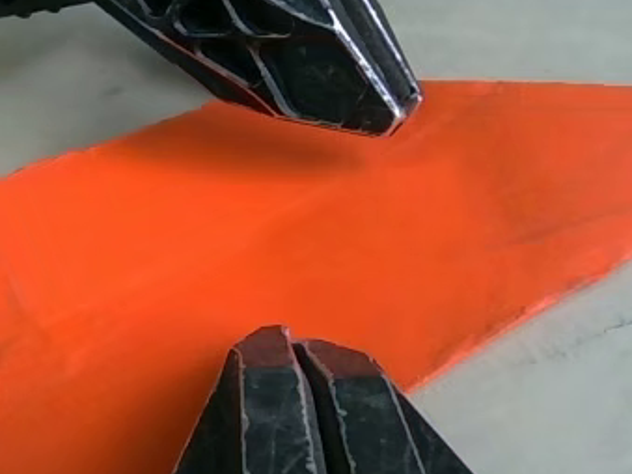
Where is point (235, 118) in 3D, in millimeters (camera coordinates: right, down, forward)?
(-15, -22, 137)

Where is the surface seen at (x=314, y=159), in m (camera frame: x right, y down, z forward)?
(0.000, -0.013, 0.129)

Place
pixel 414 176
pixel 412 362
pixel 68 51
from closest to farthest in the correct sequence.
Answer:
1. pixel 412 362
2. pixel 414 176
3. pixel 68 51

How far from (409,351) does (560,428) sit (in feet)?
0.072

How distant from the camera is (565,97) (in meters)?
0.132

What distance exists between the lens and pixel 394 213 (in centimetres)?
12.0

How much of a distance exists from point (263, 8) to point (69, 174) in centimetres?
4.7

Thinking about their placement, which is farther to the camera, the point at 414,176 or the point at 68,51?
the point at 68,51

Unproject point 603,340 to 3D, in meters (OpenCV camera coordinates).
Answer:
(0.040, 0.015, 0.105)

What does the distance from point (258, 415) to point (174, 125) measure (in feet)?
0.260

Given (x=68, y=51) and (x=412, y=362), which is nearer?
(x=412, y=362)

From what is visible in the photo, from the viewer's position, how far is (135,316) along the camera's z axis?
0.360 feet

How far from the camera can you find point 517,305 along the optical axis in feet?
0.355

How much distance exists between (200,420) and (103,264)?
0.160ft

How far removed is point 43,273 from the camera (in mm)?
117

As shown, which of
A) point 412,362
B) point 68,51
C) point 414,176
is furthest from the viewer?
point 68,51

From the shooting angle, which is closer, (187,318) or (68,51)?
(187,318)

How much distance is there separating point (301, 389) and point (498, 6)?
108 millimetres

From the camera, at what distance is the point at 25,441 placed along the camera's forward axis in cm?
9.7

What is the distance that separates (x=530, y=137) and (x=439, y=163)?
1.6cm

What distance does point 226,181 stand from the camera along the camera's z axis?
12.6 cm

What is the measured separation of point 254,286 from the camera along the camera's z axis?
0.112 m

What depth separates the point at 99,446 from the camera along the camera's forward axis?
0.316 ft
